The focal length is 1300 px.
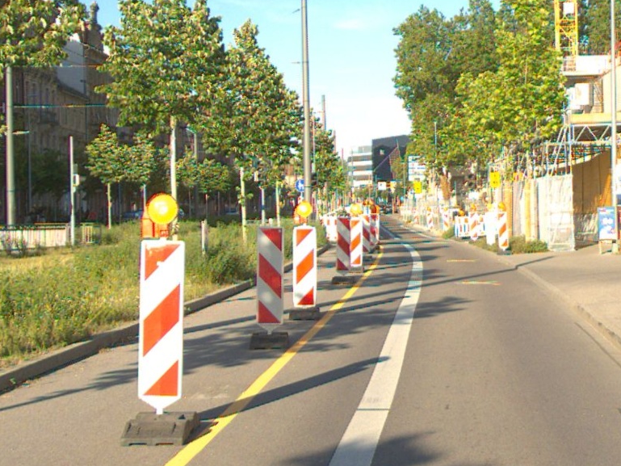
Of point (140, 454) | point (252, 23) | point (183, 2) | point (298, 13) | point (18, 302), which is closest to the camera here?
point (140, 454)

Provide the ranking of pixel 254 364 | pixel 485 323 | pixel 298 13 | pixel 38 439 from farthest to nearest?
pixel 298 13 > pixel 485 323 > pixel 254 364 > pixel 38 439

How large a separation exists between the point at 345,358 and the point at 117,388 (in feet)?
9.28

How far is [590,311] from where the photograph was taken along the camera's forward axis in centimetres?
1751

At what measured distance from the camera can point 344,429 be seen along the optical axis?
935cm

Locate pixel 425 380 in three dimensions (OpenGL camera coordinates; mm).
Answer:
(1036, -1278, -11801)

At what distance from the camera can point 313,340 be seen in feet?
50.5

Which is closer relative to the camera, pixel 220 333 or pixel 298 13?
pixel 220 333

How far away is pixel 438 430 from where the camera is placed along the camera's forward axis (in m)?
9.28

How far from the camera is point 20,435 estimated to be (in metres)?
9.39

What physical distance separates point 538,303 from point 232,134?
16455mm

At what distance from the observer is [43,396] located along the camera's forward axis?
36.9 feet

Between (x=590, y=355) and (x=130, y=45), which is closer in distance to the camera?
(x=590, y=355)

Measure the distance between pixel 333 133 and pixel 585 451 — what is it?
6165 centimetres

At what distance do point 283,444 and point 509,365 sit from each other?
451 cm

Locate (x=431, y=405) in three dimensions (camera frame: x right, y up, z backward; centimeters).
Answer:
(98, -132, -1051)

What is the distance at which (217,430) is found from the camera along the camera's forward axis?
944 centimetres

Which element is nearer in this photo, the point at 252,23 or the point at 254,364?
the point at 254,364

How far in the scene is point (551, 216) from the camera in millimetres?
40193

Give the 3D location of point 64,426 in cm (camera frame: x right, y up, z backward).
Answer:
(-174, -132, -977)

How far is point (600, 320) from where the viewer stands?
1627cm

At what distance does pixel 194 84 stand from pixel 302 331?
10244 mm

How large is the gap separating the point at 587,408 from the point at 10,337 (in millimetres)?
6199
